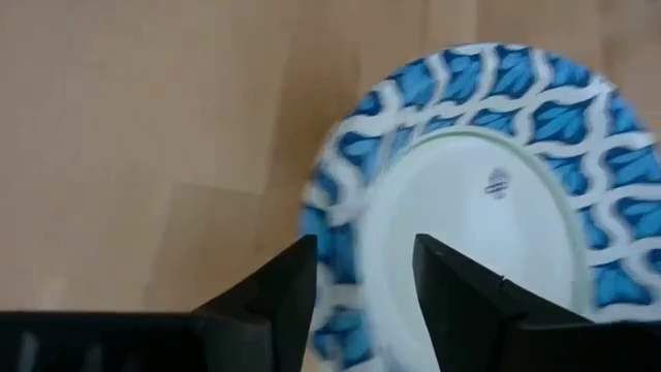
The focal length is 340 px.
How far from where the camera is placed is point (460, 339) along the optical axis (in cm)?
7.1

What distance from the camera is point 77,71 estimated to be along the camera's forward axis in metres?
0.163

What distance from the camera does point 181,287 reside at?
0.529ft

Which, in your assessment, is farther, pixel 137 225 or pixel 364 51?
pixel 364 51

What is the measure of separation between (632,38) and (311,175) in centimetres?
36.4

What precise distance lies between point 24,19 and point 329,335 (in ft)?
0.665

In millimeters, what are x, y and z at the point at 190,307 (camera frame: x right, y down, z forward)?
(-69, 57, 161)

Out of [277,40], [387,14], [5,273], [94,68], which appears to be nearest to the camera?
[5,273]

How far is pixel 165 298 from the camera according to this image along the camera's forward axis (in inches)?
6.24

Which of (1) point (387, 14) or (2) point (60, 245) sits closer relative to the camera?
(2) point (60, 245)

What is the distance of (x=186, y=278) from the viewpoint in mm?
163

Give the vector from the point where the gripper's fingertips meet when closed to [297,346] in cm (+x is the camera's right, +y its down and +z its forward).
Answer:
(-1.8, 1.8, -3.2)

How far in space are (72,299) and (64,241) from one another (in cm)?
2.6

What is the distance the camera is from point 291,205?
187mm

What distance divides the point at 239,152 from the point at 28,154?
0.093 metres

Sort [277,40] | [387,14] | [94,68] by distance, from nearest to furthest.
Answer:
[94,68]
[277,40]
[387,14]

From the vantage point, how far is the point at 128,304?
15.3 cm

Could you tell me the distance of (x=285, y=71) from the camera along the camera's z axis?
20.0 centimetres

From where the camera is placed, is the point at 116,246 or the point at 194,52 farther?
the point at 194,52

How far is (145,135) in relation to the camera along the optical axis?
16.8 centimetres

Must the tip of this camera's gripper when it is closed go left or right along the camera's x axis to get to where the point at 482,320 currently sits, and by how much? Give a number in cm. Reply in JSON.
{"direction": "right", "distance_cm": 1.8}

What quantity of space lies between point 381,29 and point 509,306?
8.43 inches

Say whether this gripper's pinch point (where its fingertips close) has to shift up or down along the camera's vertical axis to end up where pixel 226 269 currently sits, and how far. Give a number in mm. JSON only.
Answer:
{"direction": "down", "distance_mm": 21}

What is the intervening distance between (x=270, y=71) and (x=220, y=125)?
0.147 ft

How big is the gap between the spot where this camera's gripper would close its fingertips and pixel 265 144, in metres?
0.102

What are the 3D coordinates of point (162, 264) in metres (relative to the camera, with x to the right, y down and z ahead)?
(-0.082, 0.036, 0.160)

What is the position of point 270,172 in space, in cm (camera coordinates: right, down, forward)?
(-3.5, -1.0, 18.6)
